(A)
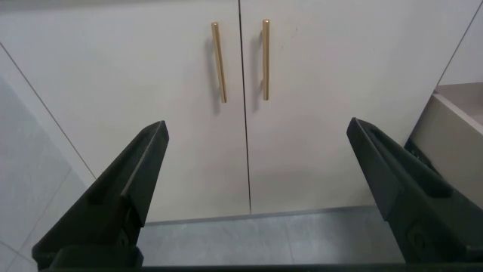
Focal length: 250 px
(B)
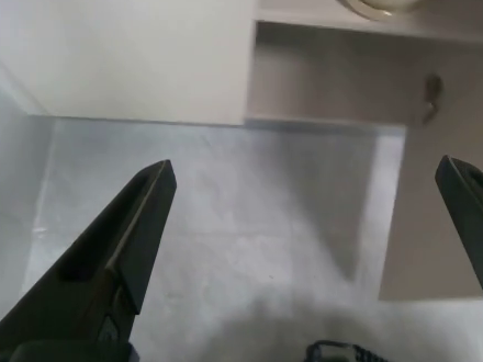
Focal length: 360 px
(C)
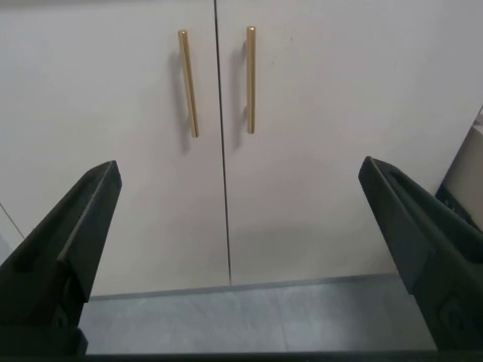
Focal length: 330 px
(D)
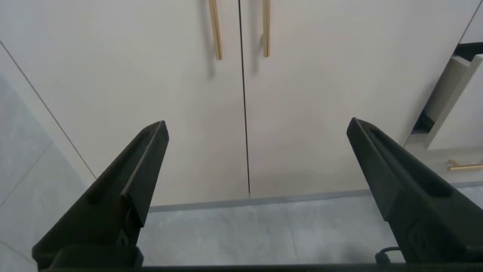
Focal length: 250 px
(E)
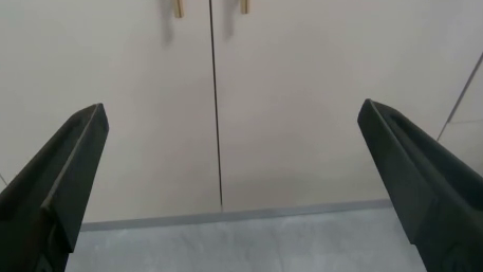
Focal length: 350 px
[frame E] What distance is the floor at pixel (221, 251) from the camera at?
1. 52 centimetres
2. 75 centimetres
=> 2
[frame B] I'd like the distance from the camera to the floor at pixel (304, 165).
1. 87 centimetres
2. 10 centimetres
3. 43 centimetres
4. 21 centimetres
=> 1
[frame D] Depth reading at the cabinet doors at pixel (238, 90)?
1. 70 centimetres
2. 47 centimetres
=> 2
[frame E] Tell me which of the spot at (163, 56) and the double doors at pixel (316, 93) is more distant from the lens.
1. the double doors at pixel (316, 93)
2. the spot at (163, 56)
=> 1
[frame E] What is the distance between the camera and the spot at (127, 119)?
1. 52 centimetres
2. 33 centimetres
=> 1
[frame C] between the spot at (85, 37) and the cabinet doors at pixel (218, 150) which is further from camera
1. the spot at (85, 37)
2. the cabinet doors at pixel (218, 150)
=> 2
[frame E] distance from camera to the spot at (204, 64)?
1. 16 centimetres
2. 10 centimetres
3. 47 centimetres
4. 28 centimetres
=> 3
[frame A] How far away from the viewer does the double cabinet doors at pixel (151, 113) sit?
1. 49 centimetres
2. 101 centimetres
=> 1
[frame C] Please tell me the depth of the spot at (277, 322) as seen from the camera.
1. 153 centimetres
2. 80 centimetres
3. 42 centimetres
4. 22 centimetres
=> 2
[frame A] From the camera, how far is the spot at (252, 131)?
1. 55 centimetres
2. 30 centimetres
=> 1
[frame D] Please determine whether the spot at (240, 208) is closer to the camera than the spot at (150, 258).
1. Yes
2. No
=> 2
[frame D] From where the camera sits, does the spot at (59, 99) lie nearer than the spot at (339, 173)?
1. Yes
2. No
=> 1
